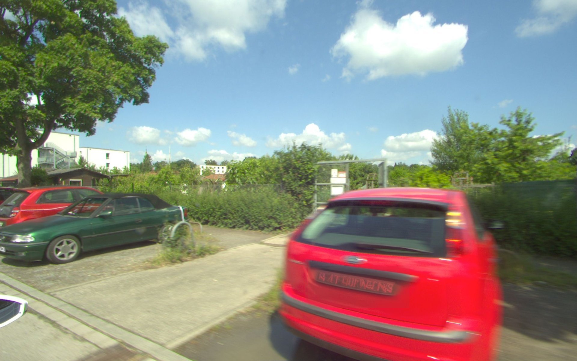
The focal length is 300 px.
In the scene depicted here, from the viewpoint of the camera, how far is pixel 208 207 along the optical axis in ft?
38.7

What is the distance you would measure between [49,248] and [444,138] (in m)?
27.5

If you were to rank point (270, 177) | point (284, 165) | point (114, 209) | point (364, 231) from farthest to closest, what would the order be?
1. point (270, 177)
2. point (284, 165)
3. point (114, 209)
4. point (364, 231)

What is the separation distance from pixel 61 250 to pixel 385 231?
619cm

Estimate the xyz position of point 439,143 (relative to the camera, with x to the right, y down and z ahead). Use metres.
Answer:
(14.09, -3.84, 27.61)

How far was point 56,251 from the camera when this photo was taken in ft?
19.1

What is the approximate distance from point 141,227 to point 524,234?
29.2ft

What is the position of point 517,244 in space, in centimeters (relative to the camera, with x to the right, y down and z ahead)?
(498, 123, 642)

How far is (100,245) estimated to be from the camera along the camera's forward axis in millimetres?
6600

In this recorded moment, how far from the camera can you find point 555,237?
6204mm

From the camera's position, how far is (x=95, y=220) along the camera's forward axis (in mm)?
6485

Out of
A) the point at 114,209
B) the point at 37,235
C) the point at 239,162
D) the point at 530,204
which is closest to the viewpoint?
the point at 37,235

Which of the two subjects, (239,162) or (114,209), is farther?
(239,162)

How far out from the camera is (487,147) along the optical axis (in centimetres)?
1285

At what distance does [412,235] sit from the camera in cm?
432

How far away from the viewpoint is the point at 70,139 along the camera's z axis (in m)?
62.2

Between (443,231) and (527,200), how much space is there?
5.76 m

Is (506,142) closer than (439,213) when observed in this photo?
No

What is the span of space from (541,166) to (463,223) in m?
10.8

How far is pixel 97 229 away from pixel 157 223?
152cm

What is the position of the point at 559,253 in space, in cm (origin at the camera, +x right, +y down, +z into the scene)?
(580, 139, 633)

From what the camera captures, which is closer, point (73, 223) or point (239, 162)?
point (73, 223)

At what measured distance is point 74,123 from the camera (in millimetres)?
11879
